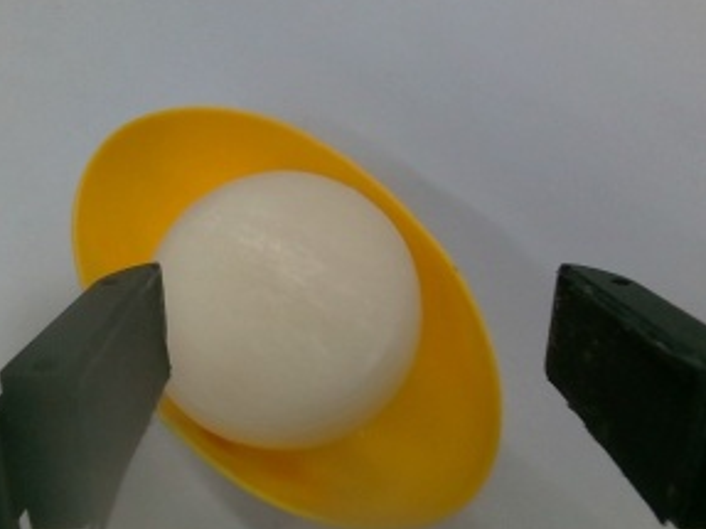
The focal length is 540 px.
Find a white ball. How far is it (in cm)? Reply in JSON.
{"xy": [291, 289], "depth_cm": 9.8}
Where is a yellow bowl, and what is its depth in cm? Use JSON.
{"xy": [394, 476], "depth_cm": 12.2}
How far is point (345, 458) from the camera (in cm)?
12.4
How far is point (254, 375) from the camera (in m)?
0.10
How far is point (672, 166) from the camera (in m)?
0.19
